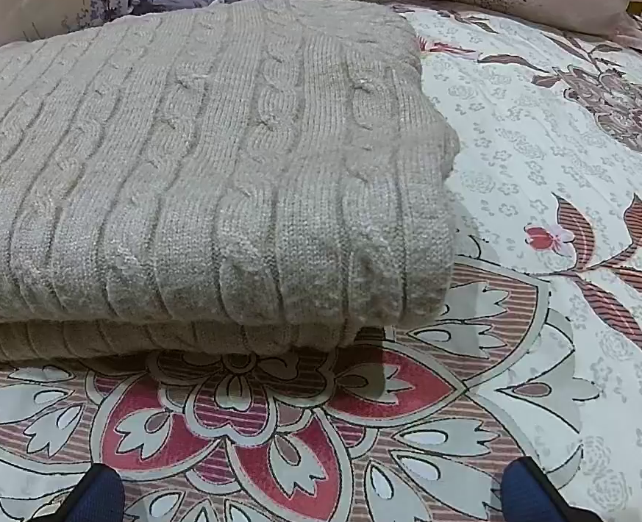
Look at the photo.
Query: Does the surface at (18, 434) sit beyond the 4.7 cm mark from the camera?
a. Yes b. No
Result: a
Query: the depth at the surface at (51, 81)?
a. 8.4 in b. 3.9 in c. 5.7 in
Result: c
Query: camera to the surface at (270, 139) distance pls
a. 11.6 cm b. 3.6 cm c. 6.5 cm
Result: a
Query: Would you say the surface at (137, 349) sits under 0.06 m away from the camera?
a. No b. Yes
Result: a
